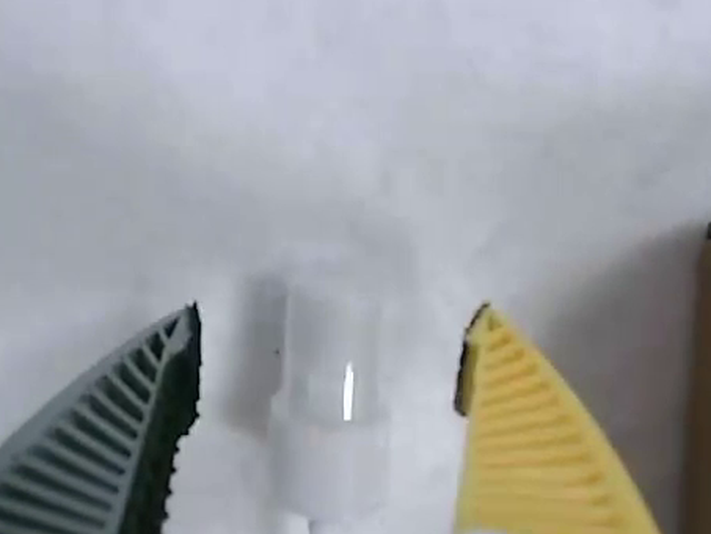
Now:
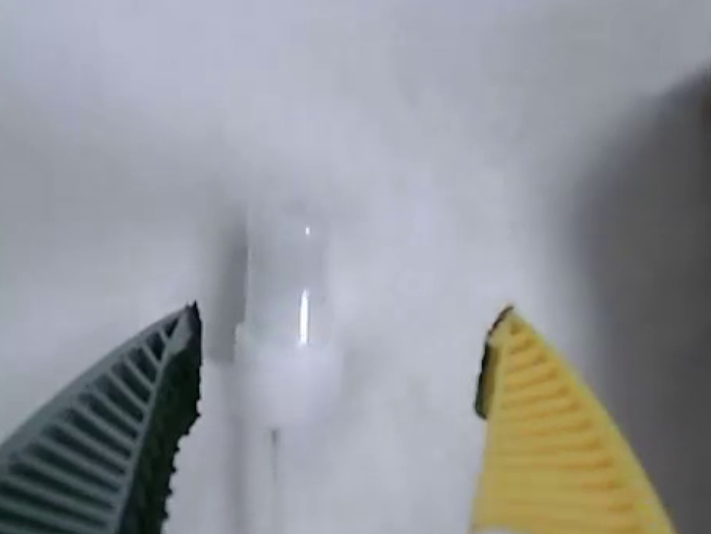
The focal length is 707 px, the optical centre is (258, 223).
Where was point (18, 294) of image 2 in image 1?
out of view
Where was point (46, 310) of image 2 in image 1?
out of view
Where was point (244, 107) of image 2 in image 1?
[213, 182]
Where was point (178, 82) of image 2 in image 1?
[145, 141]
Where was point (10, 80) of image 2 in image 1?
out of view
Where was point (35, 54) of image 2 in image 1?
out of view
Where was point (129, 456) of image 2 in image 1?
on the gripper
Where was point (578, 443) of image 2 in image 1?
on the gripper
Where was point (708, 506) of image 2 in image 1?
out of view
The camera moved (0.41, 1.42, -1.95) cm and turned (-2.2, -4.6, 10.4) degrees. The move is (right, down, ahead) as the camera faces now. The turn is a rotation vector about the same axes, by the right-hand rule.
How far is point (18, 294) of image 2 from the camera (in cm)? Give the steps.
Same point in image 1: out of view, so can't triangulate
Estimated depth ≈ 18.6 cm
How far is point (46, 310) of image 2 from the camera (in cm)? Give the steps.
Same point in image 1: out of view, so can't triangulate
Estimated depth ≈ 18.7 cm
